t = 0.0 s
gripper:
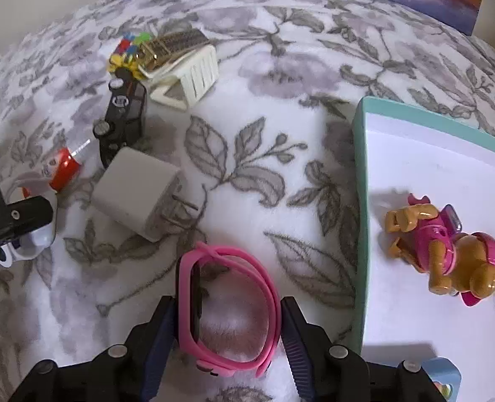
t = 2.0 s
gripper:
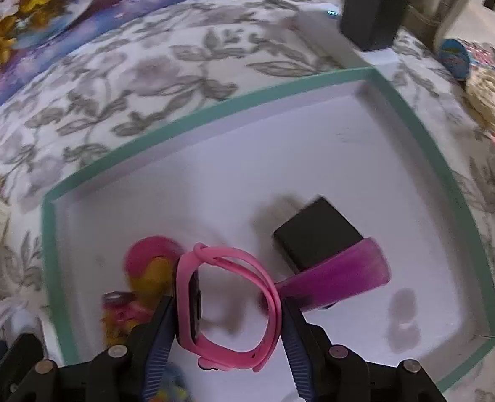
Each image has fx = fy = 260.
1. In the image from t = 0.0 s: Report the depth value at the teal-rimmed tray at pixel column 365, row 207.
approx. 11.2 centimeters
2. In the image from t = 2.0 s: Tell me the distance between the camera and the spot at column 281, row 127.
approx. 18.9 centimeters
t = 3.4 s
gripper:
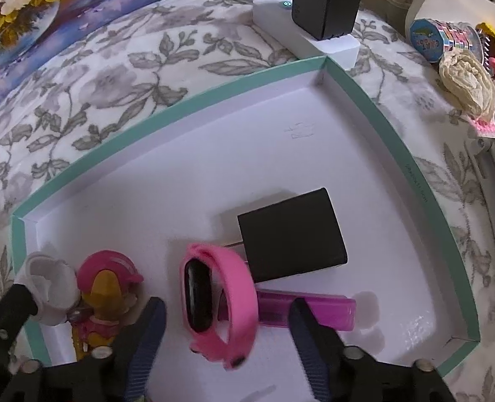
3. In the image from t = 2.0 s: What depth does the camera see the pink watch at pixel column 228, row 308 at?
approx. 14.7 centimeters
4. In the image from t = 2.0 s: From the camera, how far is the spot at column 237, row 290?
approx. 15.0 centimeters
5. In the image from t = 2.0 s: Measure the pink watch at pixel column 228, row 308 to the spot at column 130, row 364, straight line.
approx. 8.9 centimeters
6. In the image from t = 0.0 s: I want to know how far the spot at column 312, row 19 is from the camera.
approx. 21.0 centimeters
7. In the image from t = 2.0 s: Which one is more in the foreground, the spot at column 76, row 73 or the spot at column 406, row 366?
the spot at column 406, row 366
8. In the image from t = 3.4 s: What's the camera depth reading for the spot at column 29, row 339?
approx. 11.7 centimeters
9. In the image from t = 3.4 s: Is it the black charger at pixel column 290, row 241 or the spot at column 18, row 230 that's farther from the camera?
the spot at column 18, row 230
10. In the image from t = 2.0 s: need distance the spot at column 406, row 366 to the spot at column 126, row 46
approx. 38.1 centimeters
